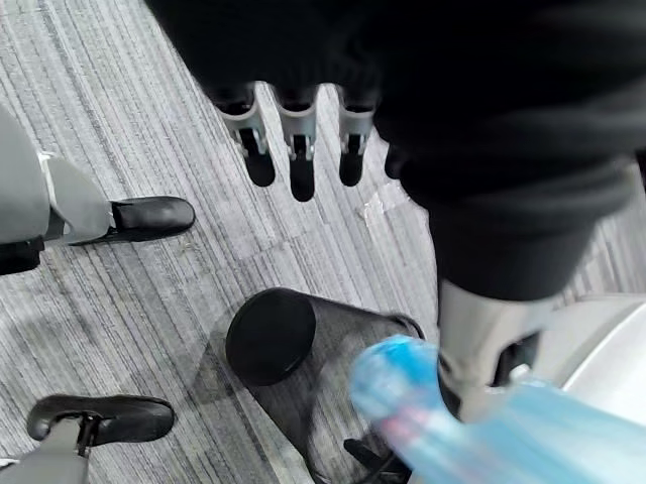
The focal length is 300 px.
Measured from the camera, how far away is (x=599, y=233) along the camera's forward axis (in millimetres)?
1149

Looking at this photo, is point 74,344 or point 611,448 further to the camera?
point 74,344

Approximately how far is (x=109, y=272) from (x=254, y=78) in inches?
21.18

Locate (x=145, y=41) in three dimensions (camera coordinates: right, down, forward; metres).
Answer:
(-0.306, -0.344, 0.502)

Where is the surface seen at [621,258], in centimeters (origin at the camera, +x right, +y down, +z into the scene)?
(115.8, 3.1, 122.2)

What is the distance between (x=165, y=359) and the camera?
511 mm

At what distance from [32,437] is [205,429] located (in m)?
0.236

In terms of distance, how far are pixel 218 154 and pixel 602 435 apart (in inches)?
23.15

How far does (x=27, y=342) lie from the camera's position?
0.436 metres

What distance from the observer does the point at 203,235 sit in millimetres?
539

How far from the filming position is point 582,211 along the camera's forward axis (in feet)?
0.153

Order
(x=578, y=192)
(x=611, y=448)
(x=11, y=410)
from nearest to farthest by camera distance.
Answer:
(x=578, y=192), (x=611, y=448), (x=11, y=410)

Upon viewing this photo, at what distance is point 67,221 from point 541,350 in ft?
2.311

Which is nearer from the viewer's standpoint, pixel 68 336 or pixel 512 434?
pixel 512 434

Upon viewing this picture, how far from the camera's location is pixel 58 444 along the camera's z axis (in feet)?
1.265

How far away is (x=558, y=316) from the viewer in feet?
2.208

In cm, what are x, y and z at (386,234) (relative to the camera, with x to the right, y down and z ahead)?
(12.5, -3.8, 70.4)

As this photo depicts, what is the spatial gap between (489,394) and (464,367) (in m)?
0.012

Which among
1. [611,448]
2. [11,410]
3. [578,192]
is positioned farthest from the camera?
[11,410]

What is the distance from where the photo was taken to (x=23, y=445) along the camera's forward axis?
0.428 m

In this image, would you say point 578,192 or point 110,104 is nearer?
point 578,192

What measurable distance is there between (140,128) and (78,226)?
0.304 meters

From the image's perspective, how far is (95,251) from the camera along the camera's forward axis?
0.474 meters
